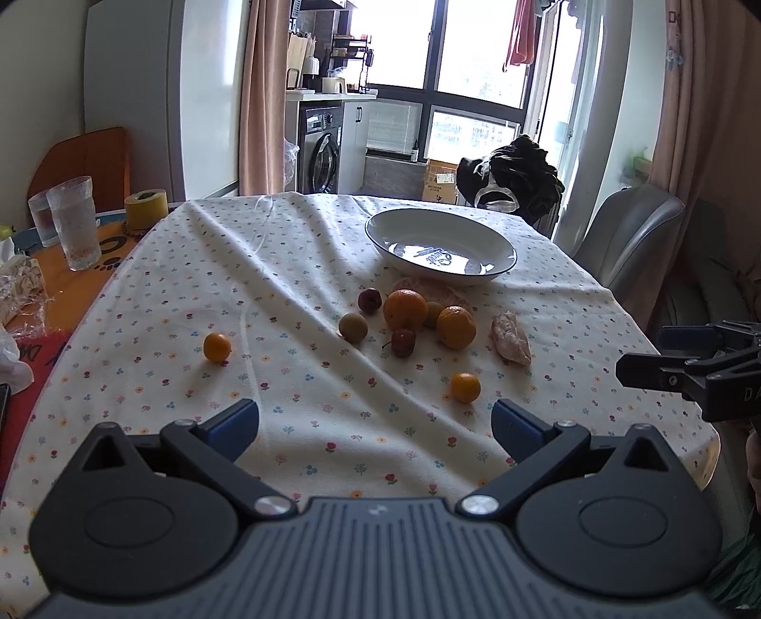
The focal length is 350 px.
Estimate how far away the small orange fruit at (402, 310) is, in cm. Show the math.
Real size ~ 4.2 cm
Endpoints: (383, 310), (427, 310)
Size in pixels = 427 - 383 = 44 px
Depth = focal length * real size / size in pixels = 350 * 4.2 / 44 = 33.4 cm
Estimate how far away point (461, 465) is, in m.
0.23
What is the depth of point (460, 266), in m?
0.47
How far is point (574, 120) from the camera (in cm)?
134.7
